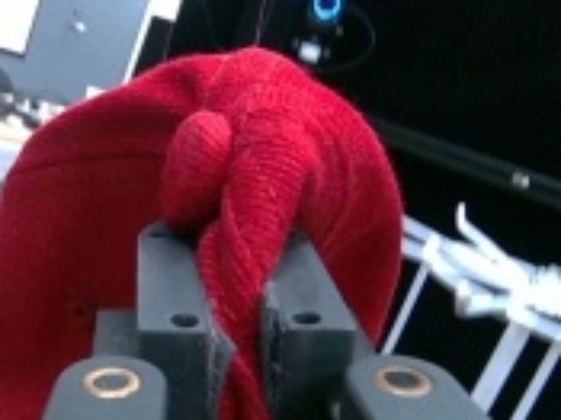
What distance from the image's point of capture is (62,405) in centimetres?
6.5

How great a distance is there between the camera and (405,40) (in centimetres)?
139.3

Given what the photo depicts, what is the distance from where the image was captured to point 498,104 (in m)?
1.27

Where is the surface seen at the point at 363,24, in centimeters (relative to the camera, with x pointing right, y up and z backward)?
(15.7, 36.9, -145.6)

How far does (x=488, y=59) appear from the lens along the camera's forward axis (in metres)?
1.28

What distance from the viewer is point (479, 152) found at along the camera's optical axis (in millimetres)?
1280

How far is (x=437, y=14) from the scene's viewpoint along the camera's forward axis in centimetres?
135.5

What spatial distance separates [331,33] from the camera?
149.8 centimetres

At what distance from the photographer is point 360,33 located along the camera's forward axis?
146.1 cm

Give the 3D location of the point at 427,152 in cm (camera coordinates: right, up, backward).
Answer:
(25.5, 10.2, -132.5)

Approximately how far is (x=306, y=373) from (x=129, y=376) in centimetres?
2.2

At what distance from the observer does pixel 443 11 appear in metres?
1.35

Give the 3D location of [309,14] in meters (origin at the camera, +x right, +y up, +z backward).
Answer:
(0.053, 0.410, -1.515)
